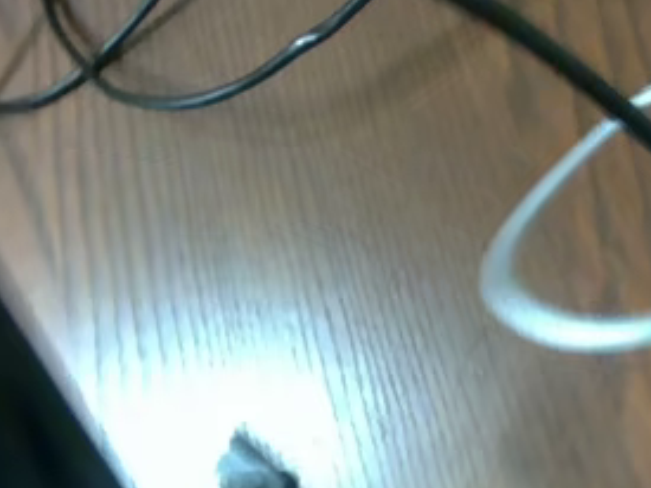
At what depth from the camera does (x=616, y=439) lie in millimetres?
222

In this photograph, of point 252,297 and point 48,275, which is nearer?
point 252,297

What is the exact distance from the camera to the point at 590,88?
24.9cm

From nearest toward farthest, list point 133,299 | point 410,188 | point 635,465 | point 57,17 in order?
point 635,465
point 410,188
point 133,299
point 57,17

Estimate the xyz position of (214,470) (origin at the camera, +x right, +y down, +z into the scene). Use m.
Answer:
(-0.037, 0.077, 0.272)

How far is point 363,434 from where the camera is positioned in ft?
0.834

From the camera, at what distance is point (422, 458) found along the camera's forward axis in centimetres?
24.5

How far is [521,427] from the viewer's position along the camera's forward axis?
0.769 feet

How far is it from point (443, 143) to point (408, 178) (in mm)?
17

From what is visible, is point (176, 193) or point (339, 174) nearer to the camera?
point (339, 174)

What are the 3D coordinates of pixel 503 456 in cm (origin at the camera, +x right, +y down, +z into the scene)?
(5.6, 6.7, 23.5)

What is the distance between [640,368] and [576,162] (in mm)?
71

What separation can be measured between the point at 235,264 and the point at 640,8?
168 mm

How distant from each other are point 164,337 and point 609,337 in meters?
0.158

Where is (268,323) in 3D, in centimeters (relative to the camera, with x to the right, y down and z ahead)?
(-1.8, 2.8, 27.7)

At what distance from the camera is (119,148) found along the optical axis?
12.52 inches

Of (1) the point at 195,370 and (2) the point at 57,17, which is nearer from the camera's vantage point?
(1) the point at 195,370

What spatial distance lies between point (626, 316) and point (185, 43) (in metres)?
0.198

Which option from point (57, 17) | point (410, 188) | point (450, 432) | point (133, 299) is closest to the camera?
point (450, 432)

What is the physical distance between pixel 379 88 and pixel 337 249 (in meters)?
0.060

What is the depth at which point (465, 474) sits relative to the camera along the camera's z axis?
0.782 ft

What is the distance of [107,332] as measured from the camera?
301mm

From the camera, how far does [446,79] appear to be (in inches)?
10.66
